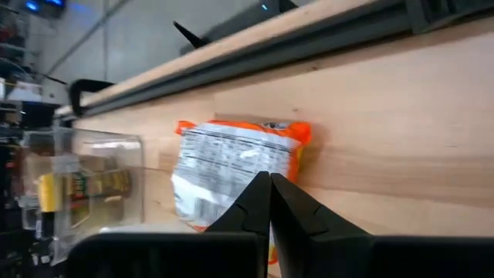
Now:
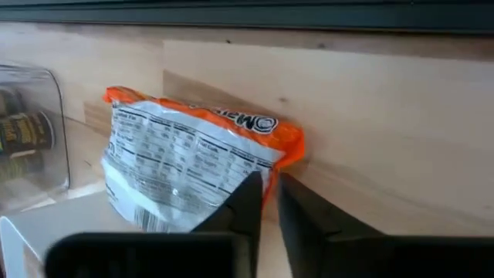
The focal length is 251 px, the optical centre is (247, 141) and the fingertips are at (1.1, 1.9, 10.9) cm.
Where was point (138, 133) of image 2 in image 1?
[198, 144]
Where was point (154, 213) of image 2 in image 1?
[209, 199]
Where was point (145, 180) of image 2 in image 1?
[203, 175]
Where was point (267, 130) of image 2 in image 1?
[284, 127]
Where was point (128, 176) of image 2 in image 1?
[191, 177]
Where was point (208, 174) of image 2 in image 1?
[246, 165]
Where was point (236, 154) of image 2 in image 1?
[264, 146]
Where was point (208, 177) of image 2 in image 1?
[247, 166]
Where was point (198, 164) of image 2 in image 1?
[239, 159]
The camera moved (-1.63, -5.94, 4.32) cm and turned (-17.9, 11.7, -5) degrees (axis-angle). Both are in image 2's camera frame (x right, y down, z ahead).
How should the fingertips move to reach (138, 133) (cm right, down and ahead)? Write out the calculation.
Same point in image 1: (198, 144)
Lens distortion: small
With the camera's turn undone = (198, 144) rotated by (17.9, -11.7, 5) degrees = (141, 53)
Disparity in y = 53 - 133 = -80 px
Pixels from centre = 53 - 141 = -88 px
Depth = (focal length · move down - pixels from centre · move ahead) / disparity = (251 · (-5.94) - (-88) · 4.32) / (-80) = (-1490.94 - (-380.16)) / (-80) = -1110.78 / (-80) = 13.9 cm
Right of the camera = (x - centre x) · depth / focal length = (138 - 247) · 13.9 / 251 = -6.0 cm
Down from the camera = (y - centre y) · depth / focal length = (133 - 141) · 13.9 / 251 = -0.4 cm
From the fingertips = (right, down, depth) - fingertips = (-6.0, -0.4, 13.9) - (1.1, 1.9, 10.9) = (-7.1, -2.3, 3.0) cm
If I closed now, would that point be between the fingertips? no
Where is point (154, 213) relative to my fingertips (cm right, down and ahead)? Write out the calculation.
Same point in image 1: (209, 199)
Lens distortion: small
With the camera's turn undone = (209, 199) rotated by (17.9, -11.7, 5) degrees = (153, 114)
Disparity in y = 114 - 213 = -99 px
Pixels from centre = 114 - 141 = -27 px
Depth = (focal length · move down - pixels from centre · move ahead) / disparity = (251 · (-5.94) - (-27) · 4.32) / (-99) = (-1490.94 - (-116.64)) / (-99) = -1374.3 / (-99) = 13.9 cm
Right of the camera = (x - centre x) · depth / focal length = (154 - 247) · 13.9 / 251 = -5.2 cm
Down from the camera = (y - centre y) · depth / focal length = (213 - 141) · 13.9 / 251 = 4.0 cm
From the fingertips = (right, down, depth) - fingertips = (-5.2, 4.0, 13.9) - (1.1, 1.9, 10.9) = (-6.3, 2.1, 3.0) cm
If I closed now, would that point be between the fingertips? no
